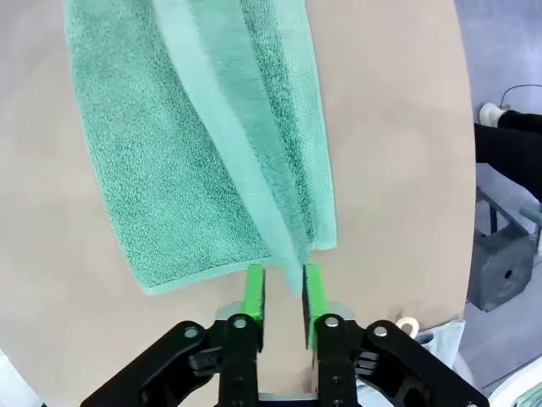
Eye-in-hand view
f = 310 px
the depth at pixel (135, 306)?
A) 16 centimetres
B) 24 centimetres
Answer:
B) 24 centimetres
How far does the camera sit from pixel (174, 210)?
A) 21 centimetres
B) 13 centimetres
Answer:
A) 21 centimetres
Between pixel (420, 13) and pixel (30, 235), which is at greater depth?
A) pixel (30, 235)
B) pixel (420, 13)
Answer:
A) pixel (30, 235)
